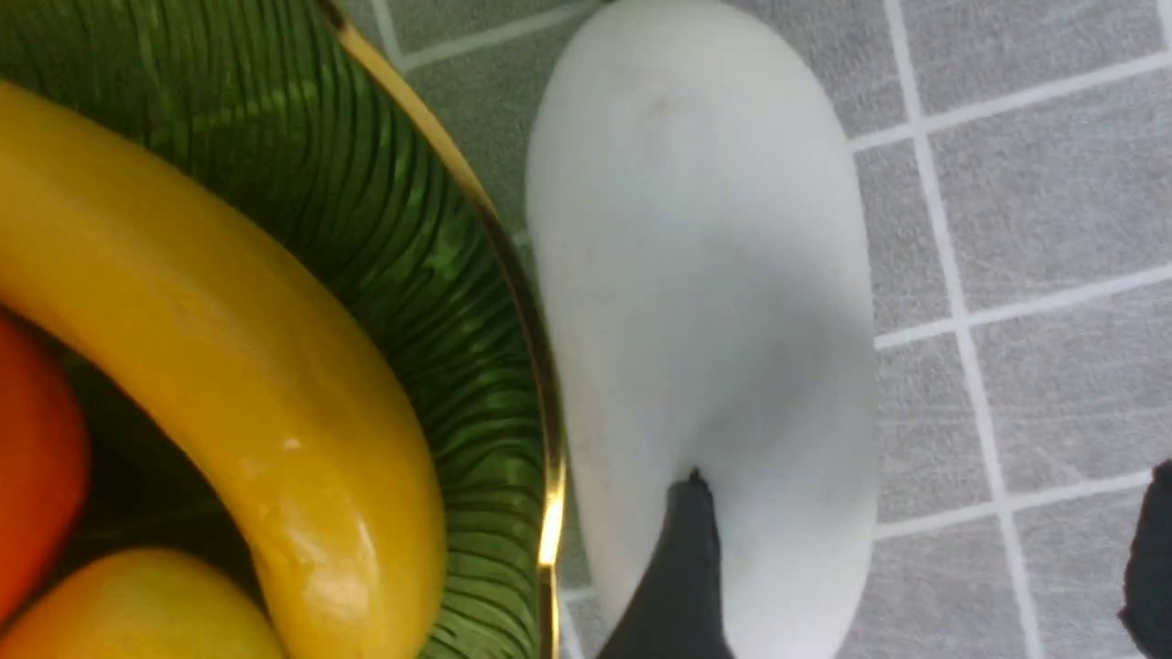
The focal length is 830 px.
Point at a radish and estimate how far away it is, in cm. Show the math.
Location: (706, 257)
Opposite edges: (550, 339), (872, 321)
Span in pixels = sqrt((872 - 550)^2 + (339 - 321)^2) = 323 px
Actual span: about 5.5 cm
Distance = focal length * actual span / span in pixels = 830 * 5.5 / 323 = 14.1 cm
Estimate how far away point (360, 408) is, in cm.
15.1
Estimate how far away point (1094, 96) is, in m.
0.17
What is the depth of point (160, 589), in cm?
14.8
